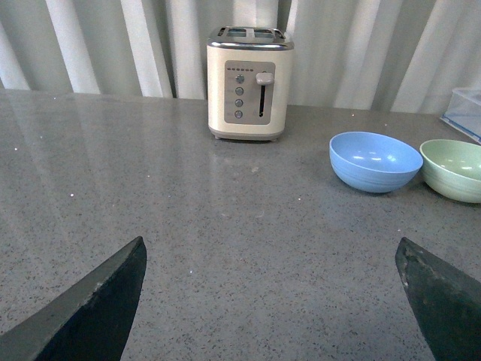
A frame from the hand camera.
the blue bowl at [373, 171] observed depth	39 centimeters
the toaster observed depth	49 centimeters
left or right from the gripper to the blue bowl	right
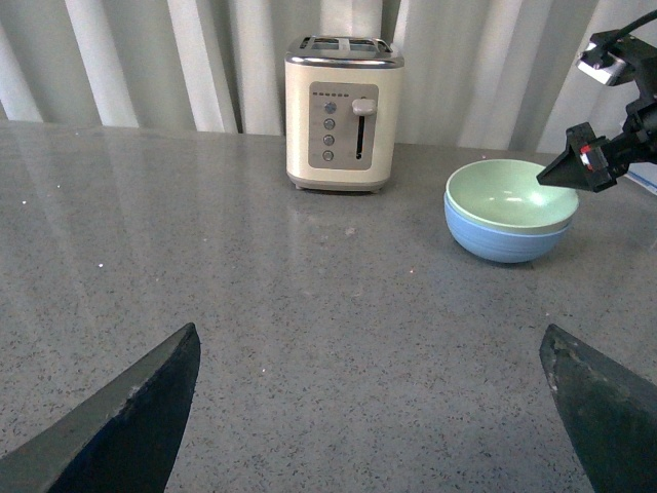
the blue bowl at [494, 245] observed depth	42 centimeters
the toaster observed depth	49 centimeters
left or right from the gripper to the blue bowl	right
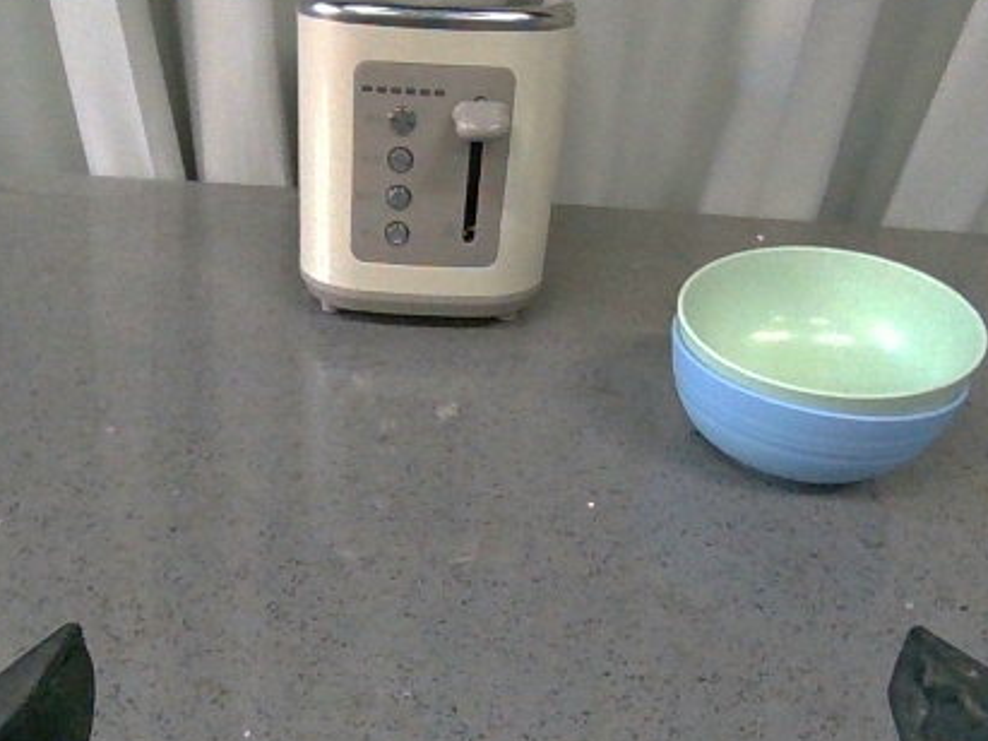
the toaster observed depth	49 centimeters
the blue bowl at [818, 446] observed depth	41 centimeters
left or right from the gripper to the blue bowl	right
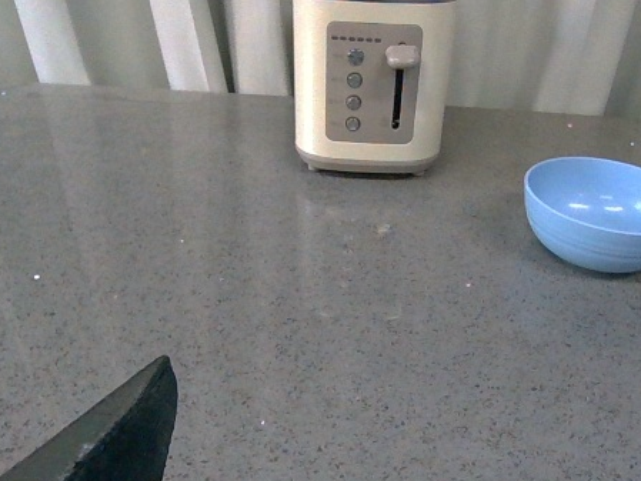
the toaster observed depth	48 centimeters
